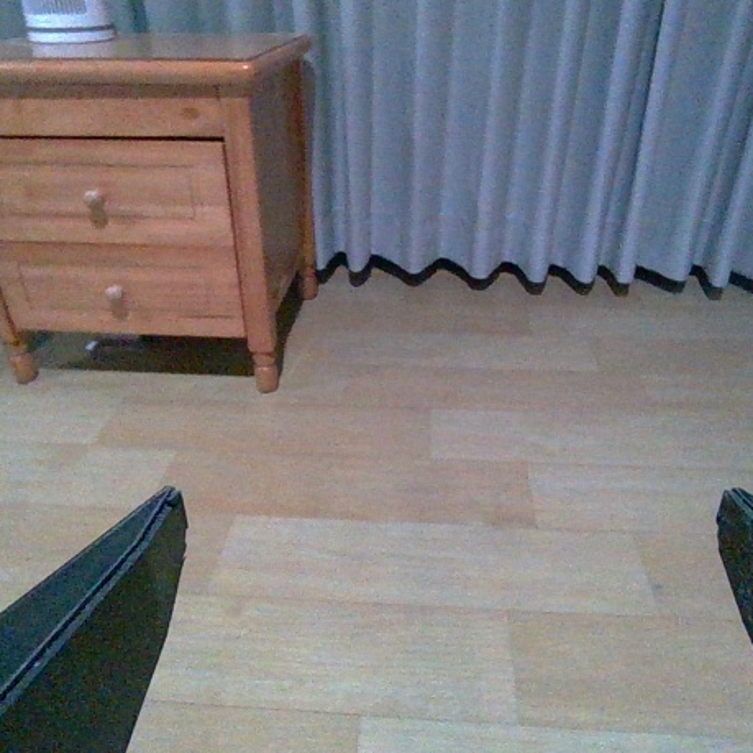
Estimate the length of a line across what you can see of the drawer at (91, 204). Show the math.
Actual size ≈ 13.7 cm
Edge pixels: (91, 242), (93, 140)
Size in the image = √((93 − 91)² + (242 − 140)²) = 102 px
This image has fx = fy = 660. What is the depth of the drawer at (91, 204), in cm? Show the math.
Distance = focal length × actual size ÷ size in the image = 660 × 13.7 ÷ 102 = 88.6 cm
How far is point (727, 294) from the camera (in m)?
1.420
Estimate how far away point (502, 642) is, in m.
0.677
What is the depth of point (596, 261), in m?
1.324
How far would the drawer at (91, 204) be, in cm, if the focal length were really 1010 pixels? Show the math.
Distance = focal length × actual size ÷ size in the image = 1010 × 13.7 ÷ 102 = 135.7 cm
